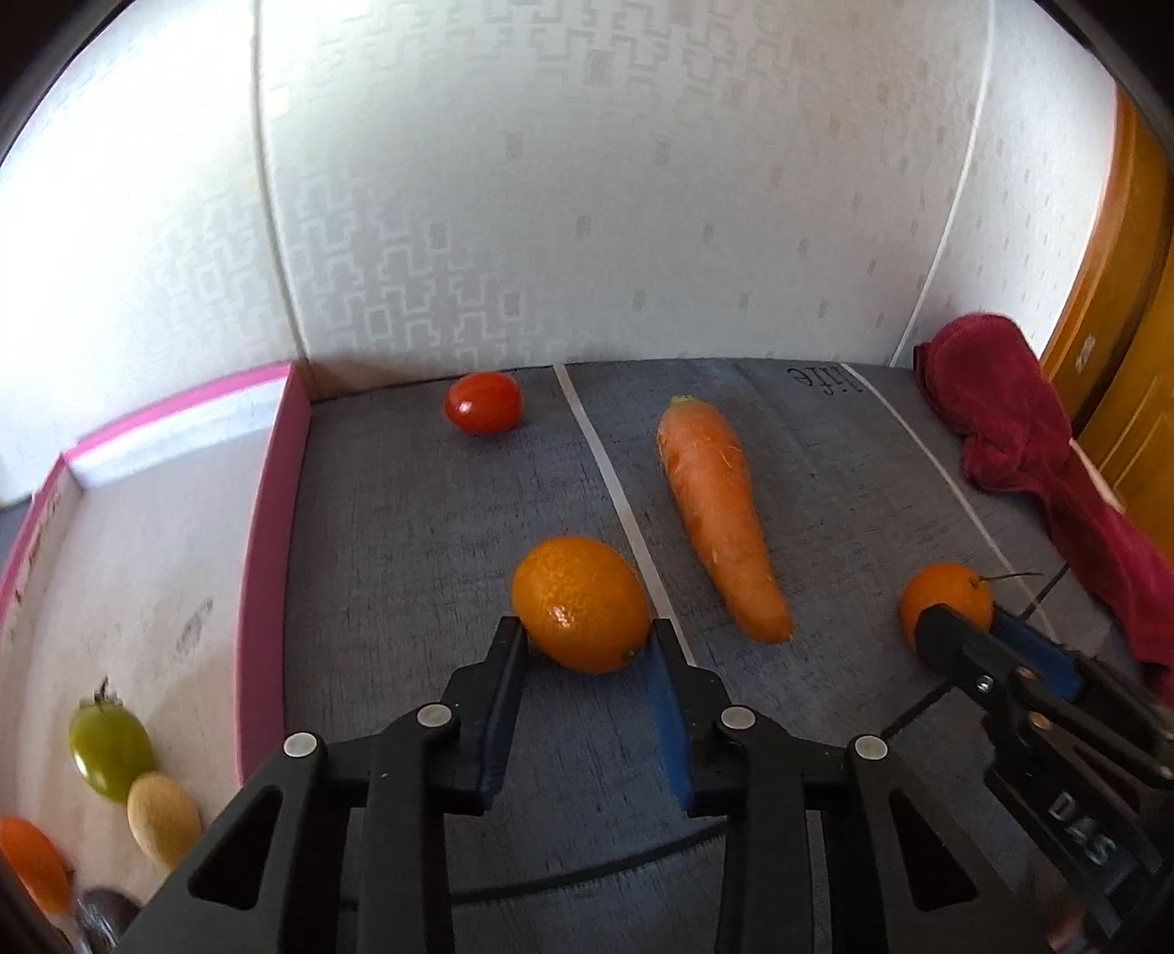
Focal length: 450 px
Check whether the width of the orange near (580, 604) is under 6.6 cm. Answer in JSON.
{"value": true}
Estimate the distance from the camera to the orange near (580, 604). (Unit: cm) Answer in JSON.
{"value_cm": 10.3}
